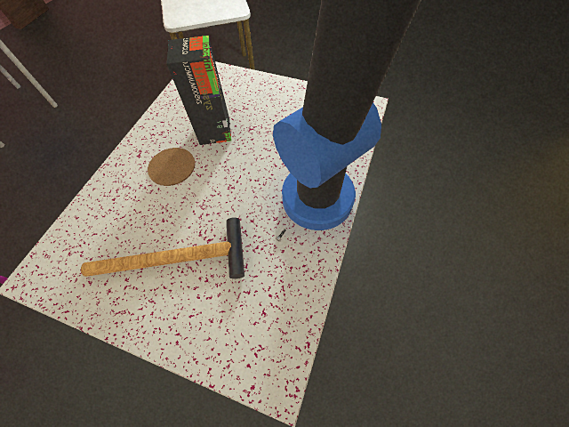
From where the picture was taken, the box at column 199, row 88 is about 54.7 cm away.
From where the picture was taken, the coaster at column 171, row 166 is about 64.1 cm away.
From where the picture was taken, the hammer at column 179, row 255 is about 51.8 cm away.
